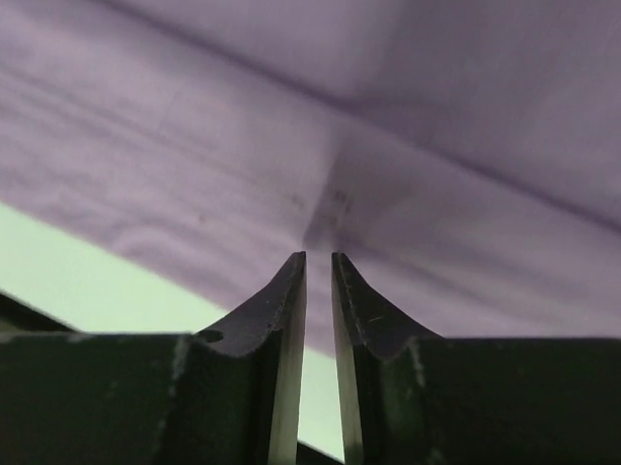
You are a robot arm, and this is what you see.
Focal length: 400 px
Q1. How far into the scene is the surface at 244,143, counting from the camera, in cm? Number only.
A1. 15.2

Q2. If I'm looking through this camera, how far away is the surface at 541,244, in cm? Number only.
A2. 13.8

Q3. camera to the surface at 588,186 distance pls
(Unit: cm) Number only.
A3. 12.3

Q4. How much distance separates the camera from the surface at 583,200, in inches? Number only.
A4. 5.0

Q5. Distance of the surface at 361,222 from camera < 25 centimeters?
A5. Yes.

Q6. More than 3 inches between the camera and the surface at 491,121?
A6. Yes.

